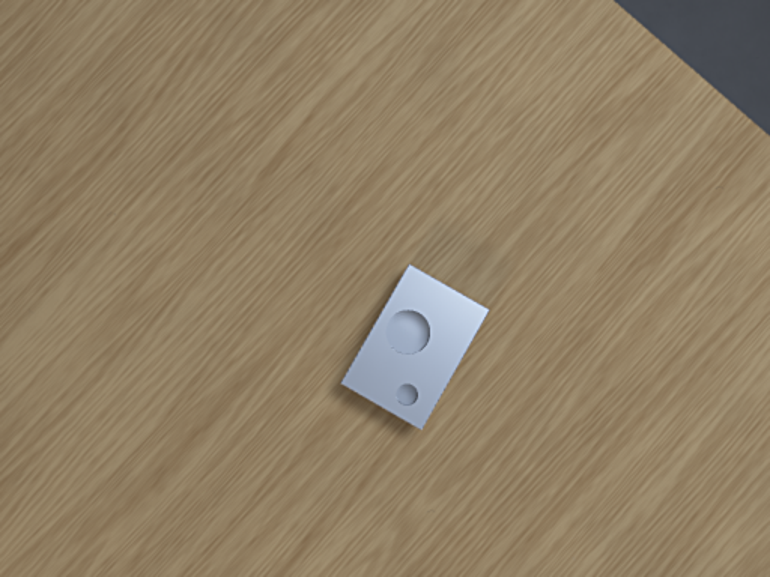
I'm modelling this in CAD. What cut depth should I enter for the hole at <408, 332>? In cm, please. 0.8 cm.
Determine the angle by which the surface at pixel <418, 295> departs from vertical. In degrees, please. 90 degrees.
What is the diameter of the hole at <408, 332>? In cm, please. 2.5 cm.
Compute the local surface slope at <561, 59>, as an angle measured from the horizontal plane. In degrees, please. 0 degrees.
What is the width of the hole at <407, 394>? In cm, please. 1.2 cm.
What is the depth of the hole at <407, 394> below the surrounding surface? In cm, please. 0.7 cm.
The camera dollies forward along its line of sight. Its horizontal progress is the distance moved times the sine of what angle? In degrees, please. 4 degrees.
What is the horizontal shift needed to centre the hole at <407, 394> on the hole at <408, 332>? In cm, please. 3.4 cm.
